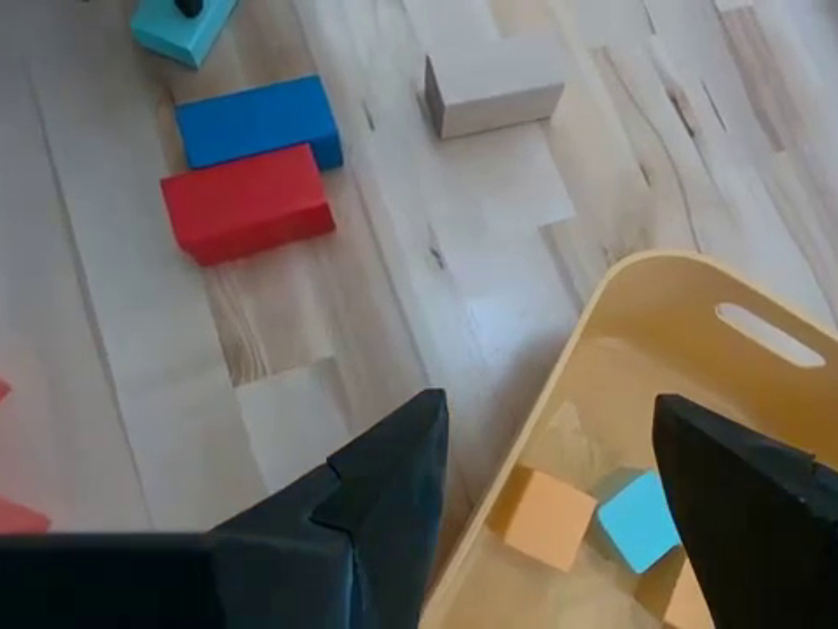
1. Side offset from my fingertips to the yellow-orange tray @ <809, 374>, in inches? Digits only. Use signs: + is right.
+4.4
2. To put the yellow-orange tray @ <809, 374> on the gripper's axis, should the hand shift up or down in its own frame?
down
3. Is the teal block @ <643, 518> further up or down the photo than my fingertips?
down
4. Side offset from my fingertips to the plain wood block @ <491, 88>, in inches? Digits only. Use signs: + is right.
-0.6
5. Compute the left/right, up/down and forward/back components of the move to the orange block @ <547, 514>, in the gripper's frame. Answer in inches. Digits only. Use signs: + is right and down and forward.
[+0.2, +3.6, +3.2]
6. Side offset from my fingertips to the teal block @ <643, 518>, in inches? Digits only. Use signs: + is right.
+1.8
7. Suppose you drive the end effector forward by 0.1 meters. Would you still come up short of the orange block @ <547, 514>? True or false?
false
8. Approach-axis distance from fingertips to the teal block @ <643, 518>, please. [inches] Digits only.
3.3
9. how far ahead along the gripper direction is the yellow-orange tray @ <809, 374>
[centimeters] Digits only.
10.6
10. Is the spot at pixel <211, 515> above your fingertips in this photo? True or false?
false
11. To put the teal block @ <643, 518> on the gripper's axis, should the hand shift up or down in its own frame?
down
